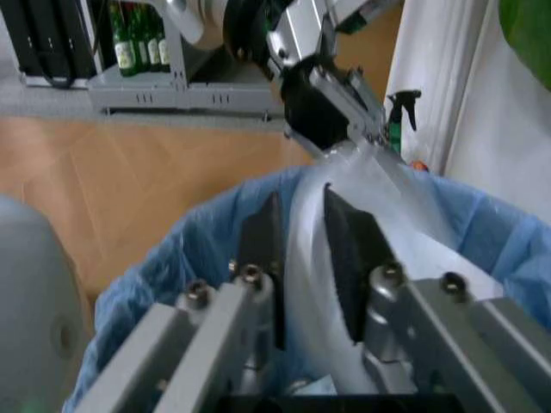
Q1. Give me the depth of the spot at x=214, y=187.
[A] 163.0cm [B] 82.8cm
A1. B

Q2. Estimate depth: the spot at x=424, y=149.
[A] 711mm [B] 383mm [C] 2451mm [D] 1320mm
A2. A

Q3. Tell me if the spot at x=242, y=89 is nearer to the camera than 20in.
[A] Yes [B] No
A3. B

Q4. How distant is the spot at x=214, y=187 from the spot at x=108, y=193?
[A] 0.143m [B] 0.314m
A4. B

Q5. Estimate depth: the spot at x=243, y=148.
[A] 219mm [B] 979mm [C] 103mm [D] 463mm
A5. B

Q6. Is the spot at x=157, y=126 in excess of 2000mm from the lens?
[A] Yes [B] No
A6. B

